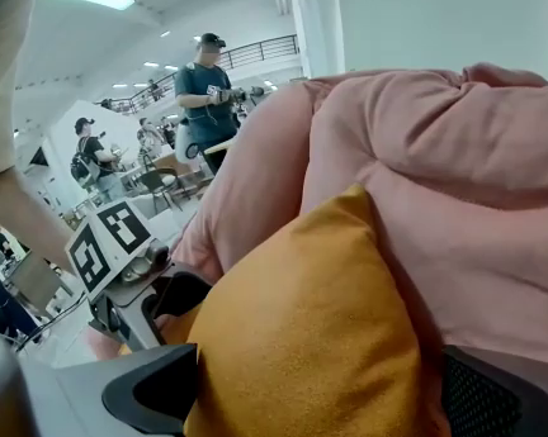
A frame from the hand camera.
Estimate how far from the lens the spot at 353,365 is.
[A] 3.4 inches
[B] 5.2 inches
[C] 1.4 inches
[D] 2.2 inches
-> D
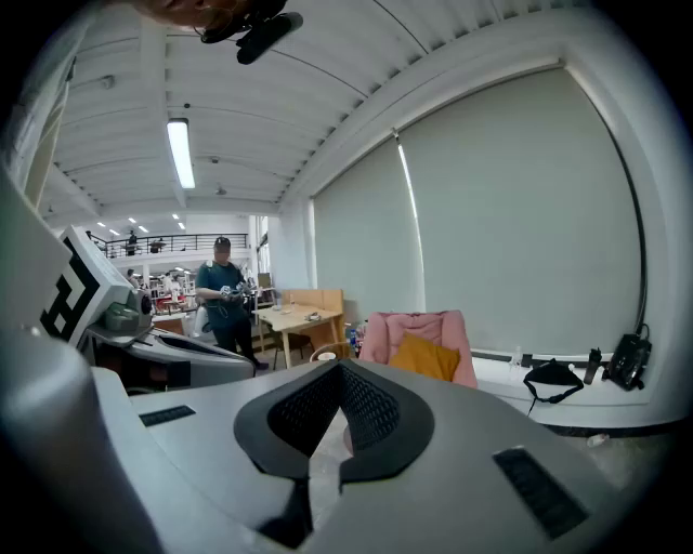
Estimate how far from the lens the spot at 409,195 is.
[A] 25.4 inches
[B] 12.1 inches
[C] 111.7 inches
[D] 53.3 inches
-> D
